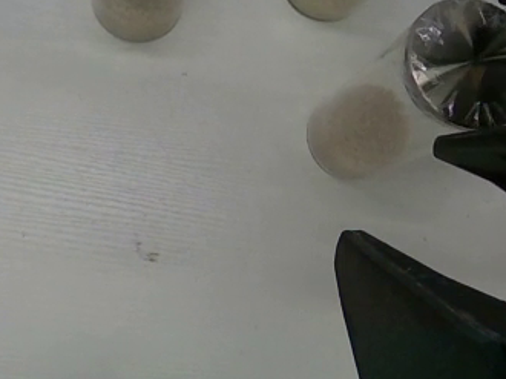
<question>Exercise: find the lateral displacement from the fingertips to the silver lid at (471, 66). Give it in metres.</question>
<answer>right by 0.141 metres</answer>
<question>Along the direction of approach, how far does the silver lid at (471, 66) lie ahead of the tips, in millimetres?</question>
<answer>135 millimetres</answer>
